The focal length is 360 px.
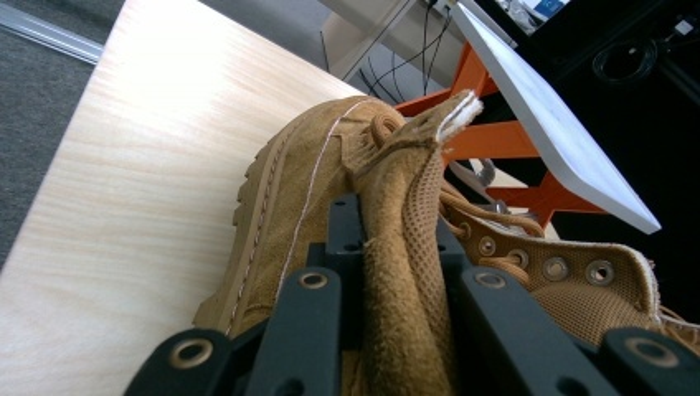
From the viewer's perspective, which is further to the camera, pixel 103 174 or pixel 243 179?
pixel 243 179

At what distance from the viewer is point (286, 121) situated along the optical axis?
0.369m

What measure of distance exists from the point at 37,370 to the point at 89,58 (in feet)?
3.766

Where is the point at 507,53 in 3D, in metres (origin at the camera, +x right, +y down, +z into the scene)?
(0.186, -0.171, 0.419)

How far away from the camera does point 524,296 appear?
64 mm

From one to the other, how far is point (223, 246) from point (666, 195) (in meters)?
1.326

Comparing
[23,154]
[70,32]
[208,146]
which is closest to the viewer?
[208,146]

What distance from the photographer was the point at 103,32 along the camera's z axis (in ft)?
3.604

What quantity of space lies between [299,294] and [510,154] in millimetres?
282

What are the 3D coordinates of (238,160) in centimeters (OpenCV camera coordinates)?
(-9.2, -3.1, 29.7)

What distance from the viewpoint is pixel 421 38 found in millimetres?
1631

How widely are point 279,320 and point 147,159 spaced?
229 millimetres

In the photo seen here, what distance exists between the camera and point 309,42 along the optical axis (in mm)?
1954

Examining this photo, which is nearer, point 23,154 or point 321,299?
point 321,299

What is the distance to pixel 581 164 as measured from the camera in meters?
0.336

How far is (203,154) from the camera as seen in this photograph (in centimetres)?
27.8

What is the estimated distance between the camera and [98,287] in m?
0.187
